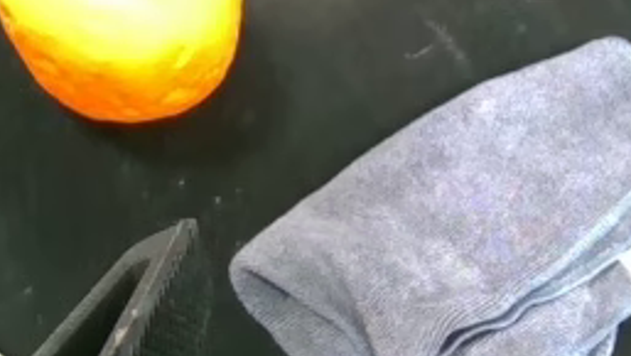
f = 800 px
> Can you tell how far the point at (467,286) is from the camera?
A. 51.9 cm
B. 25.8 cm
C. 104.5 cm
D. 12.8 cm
B
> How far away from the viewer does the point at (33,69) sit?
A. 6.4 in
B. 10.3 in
B
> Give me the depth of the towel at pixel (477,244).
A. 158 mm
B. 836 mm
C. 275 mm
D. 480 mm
C
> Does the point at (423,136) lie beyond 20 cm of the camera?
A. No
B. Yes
B
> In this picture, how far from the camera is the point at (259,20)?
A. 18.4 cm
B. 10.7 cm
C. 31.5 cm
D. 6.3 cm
C
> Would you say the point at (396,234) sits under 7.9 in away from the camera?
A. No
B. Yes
A
